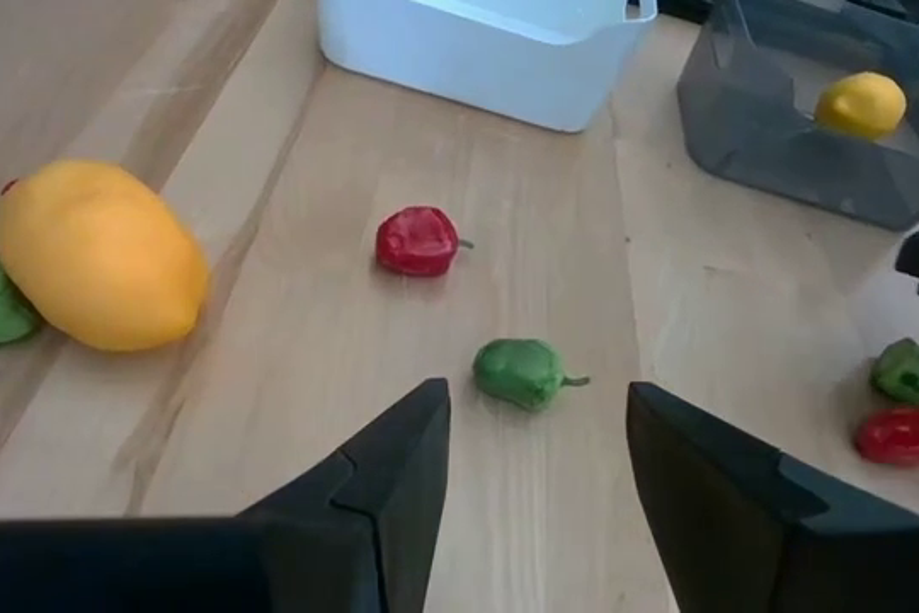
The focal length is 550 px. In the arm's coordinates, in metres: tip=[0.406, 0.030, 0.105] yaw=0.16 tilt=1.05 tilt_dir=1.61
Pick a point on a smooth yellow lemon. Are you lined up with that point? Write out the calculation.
Smooth yellow lemon: at (863, 103)
Going straight down, the gripper lands at: (453, 559)
Error right in the picture ≈ 0.243 m
Error up in the picture ≈ 0.271 m
Picture right, in the arm's axes = (cos(yaw), sin(yaw)) = (cos(0.16), sin(0.16)) = (0.987, 0.159)
Picture up, in the arm's axes = (-sin(yaw), cos(yaw)) = (-0.159, 0.987)
Move = error right × picture right + error up × picture up = 0.243 × (0.987, 0.159) + 0.271 × (-0.159, 0.987) = (0.197, 0.306) m
New position = tip + move = (0.406, 0.030) + (0.197, 0.306) = (0.603, 0.336) m
Distance to move = √(0.197² + 0.306²) = 0.364 m
Lined up (within 0.02 m)? 0.364 ≥ 0.02, so no
